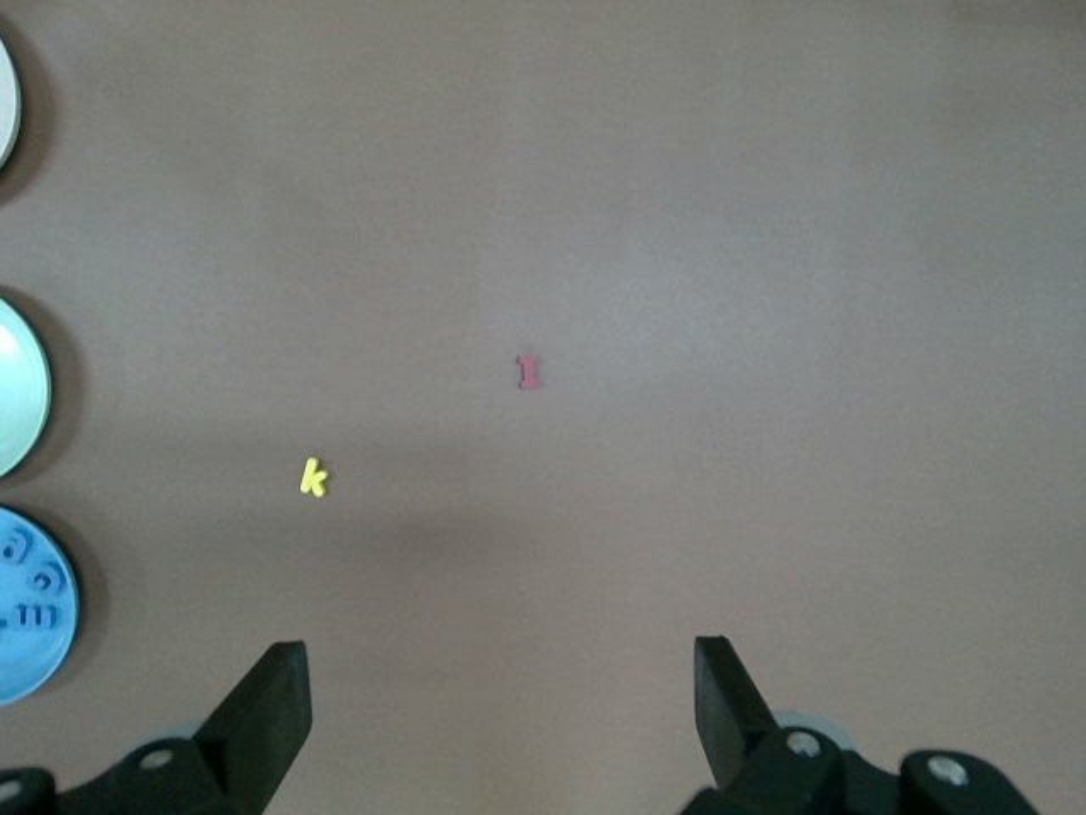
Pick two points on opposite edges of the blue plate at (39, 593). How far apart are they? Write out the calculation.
Physical size ≈ 15.2 cm
Edge pixels: (39, 528), (39, 686)
Size in pixels = 686 - 528 = 158 px
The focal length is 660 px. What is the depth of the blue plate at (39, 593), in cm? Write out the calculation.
Distance from the camera = focal length * physical size / size in pixels = 660 * 15.2 / 158 = 63.5 cm
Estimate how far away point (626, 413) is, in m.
0.624
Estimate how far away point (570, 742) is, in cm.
64.9
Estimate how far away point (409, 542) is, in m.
0.633
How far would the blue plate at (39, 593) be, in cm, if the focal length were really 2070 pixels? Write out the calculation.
Distance from the camera = focal length * physical size / size in pixels = 2070 * 15.2 / 158 = 199.1 cm
